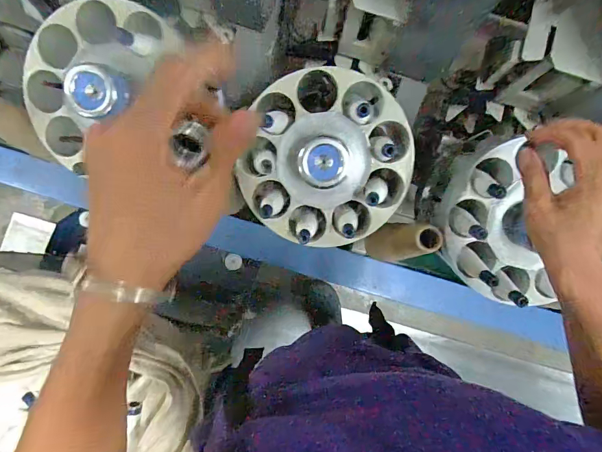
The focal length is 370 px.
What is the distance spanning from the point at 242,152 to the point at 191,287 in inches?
24.31

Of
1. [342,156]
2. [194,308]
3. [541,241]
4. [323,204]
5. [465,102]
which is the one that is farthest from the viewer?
[194,308]

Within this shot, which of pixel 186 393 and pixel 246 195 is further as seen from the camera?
pixel 186 393

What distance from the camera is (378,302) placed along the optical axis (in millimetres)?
1391

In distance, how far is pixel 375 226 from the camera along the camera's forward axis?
1.809 feet

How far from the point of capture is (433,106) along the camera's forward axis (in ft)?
2.612

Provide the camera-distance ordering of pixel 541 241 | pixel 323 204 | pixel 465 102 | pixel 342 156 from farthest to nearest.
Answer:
pixel 465 102, pixel 323 204, pixel 342 156, pixel 541 241

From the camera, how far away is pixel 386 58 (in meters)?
0.697

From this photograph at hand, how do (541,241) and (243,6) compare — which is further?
(243,6)

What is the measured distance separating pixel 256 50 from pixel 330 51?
5.51 inches

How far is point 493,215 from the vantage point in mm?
529

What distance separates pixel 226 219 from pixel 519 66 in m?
0.785

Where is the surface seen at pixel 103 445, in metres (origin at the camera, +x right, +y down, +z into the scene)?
(-0.126, 0.141, 0.237)

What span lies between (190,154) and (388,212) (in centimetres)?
39.0

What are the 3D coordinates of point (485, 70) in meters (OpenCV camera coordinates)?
(0.335, -0.282, 0.673)

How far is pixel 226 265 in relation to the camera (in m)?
1.100

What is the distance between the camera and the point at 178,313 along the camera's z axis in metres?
1.006

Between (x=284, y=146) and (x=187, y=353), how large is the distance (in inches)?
16.01

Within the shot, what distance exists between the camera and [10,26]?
56.0 centimetres

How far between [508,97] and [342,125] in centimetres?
40.3

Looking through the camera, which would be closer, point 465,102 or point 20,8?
point 20,8

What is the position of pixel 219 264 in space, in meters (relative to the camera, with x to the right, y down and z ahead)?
(-0.239, 0.113, 1.085)

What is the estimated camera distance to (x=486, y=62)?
0.664 m
